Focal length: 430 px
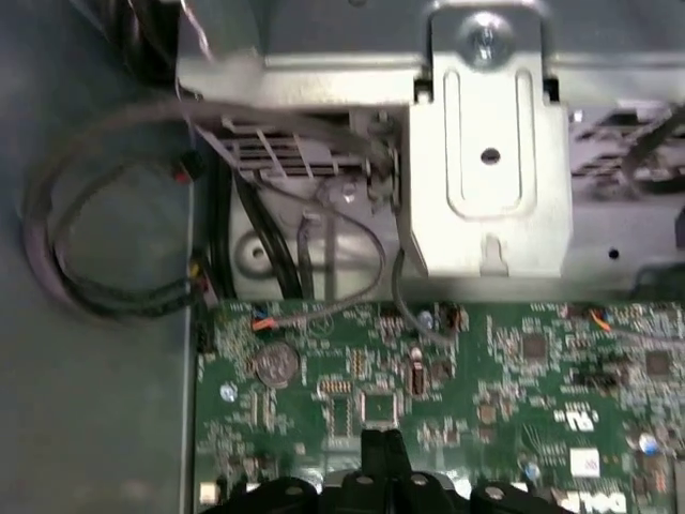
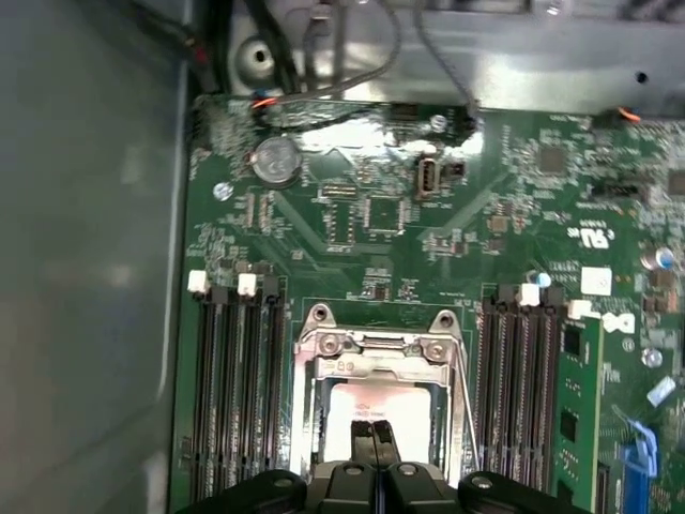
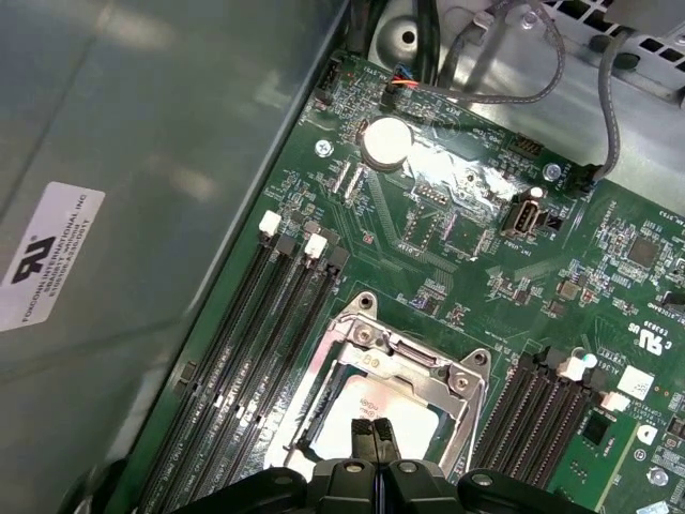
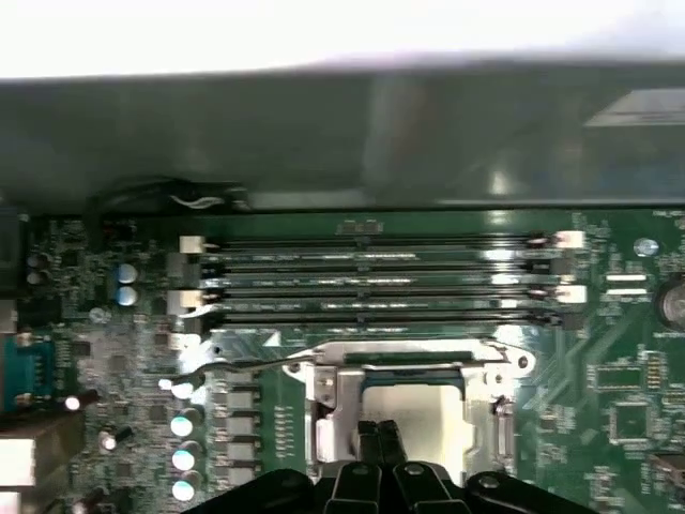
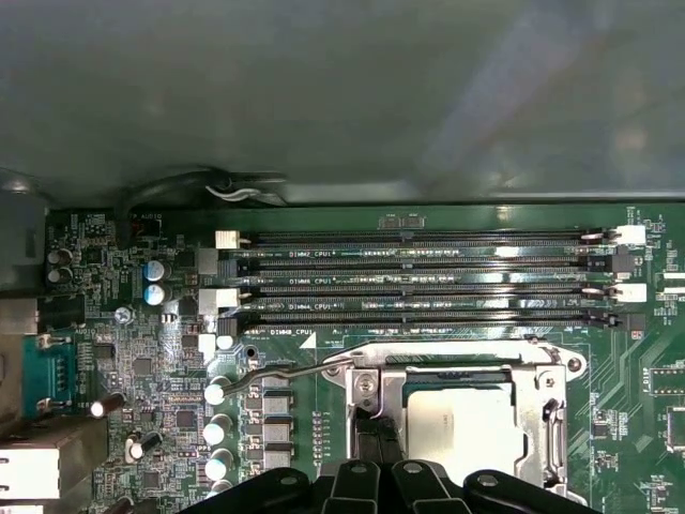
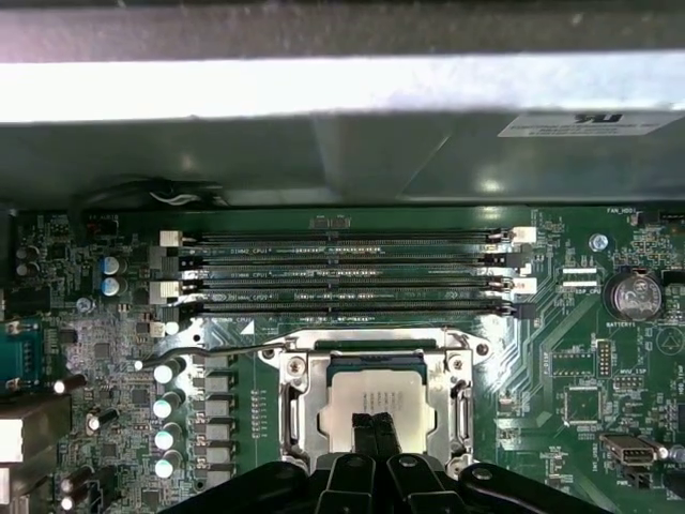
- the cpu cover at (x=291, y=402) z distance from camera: 18 centimeters
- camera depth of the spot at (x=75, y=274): 19 centimeters
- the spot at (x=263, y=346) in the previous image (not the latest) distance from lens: 17 centimeters
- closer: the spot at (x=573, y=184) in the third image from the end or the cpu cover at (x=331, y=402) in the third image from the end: the spot at (x=573, y=184) in the third image from the end
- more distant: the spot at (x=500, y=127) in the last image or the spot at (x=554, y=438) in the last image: the spot at (x=554, y=438) in the last image
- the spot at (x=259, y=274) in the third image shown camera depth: 18 centimeters
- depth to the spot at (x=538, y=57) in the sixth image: 4 centimeters
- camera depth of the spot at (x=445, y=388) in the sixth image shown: 18 centimeters
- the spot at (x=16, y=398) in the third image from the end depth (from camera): 17 centimeters
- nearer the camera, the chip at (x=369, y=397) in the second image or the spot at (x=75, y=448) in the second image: the spot at (x=75, y=448) in the second image
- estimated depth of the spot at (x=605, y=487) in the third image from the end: 17 centimeters
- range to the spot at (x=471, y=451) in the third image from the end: 17 centimeters
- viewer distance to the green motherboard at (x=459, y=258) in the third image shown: 19 centimeters
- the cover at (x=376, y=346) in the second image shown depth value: 18 centimeters
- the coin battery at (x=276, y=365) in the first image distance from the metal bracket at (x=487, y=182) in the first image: 13 centimeters
